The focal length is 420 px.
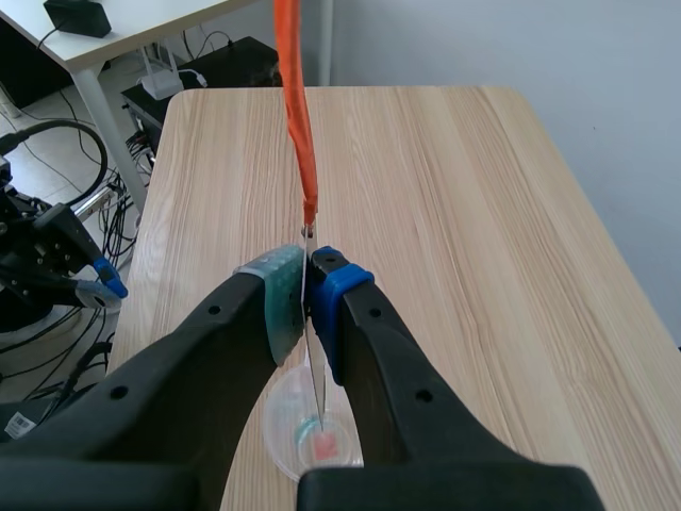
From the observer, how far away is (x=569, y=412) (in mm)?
406

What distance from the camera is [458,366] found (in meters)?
0.43

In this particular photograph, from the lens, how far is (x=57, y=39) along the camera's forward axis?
2.532ft

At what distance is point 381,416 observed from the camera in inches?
2.73

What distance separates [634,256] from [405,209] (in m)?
0.54

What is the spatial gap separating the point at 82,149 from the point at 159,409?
6.302ft

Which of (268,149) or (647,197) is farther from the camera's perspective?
(647,197)

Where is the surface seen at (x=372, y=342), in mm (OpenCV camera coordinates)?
(5, 17, 80)

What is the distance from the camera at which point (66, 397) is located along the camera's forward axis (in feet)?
1.95

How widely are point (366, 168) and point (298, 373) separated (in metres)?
0.32

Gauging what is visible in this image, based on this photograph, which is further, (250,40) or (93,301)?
(250,40)

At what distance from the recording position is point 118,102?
179.0 centimetres

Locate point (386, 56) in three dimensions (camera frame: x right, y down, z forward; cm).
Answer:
(11.5, -57.5, 121.3)

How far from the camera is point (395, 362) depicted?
0.244ft

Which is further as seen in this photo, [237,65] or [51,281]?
[237,65]

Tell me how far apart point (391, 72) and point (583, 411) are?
107.9 centimetres

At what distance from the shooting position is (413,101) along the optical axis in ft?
2.29

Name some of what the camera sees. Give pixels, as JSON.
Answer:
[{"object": "orange-red ribbon", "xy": [295, 118]}]
